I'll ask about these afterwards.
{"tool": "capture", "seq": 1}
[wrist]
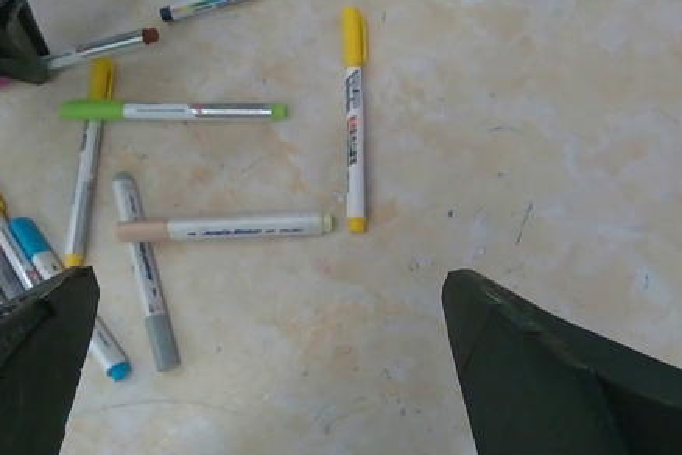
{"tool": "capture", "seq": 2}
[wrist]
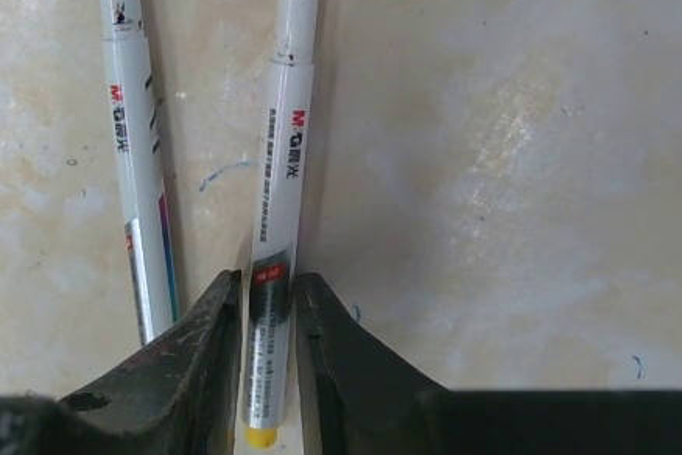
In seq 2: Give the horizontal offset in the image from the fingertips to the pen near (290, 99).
Right by 0.5 centimeters
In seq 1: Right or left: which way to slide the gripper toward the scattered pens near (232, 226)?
Left
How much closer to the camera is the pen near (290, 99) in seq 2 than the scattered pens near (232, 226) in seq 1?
21.4 centimeters
